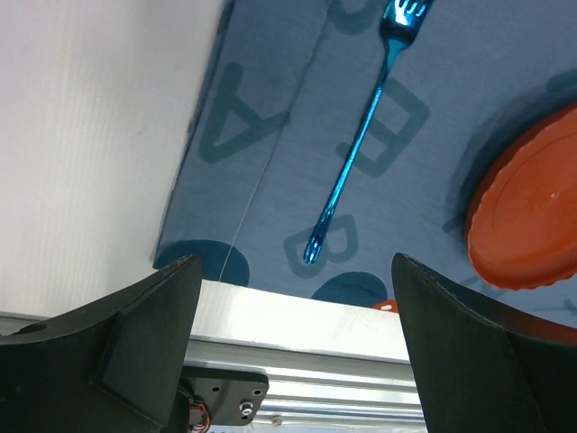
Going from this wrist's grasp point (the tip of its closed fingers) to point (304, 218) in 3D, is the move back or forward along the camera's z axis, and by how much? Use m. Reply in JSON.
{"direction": "forward", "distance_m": 0.105}

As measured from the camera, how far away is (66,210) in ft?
0.723

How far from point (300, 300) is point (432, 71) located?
7.73 inches

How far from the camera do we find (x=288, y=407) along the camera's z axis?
1.208 feet

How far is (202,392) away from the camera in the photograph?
32.5 cm

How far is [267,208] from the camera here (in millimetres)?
244

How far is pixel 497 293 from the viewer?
1.098 feet

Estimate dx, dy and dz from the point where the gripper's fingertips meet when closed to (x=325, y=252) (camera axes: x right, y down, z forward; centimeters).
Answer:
(2.4, 0.8, 12.4)

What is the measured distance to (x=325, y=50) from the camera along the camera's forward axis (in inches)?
7.82

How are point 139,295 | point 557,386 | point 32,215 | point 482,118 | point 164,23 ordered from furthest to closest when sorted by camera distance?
point 482,118
point 32,215
point 164,23
point 139,295
point 557,386

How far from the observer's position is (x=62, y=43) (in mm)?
176

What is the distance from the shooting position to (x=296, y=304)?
29.7cm

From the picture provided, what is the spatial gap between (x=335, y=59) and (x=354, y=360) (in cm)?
28.4

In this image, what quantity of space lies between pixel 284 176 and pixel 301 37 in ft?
0.274

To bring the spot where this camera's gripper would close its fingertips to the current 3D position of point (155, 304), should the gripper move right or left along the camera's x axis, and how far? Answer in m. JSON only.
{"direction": "left", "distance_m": 0.041}

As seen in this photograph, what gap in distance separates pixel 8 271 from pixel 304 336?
232mm

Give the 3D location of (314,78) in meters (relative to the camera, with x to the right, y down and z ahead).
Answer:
(0.012, -0.081, 0.205)

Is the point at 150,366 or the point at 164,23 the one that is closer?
the point at 150,366

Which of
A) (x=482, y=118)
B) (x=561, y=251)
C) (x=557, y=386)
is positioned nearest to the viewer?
(x=557, y=386)

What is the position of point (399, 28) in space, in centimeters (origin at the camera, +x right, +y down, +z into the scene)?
(6.1, -10.8, 19.9)

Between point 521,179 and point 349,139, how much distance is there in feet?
0.468

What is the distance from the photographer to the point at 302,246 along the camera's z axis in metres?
0.266

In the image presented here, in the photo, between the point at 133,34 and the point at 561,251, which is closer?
the point at 133,34

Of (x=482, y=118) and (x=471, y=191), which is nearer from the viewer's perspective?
(x=482, y=118)

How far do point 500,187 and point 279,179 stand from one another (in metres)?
0.169

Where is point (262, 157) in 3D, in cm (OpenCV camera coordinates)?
(-1.9, -3.8, 22.5)

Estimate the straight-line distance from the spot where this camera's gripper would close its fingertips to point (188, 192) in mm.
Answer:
109
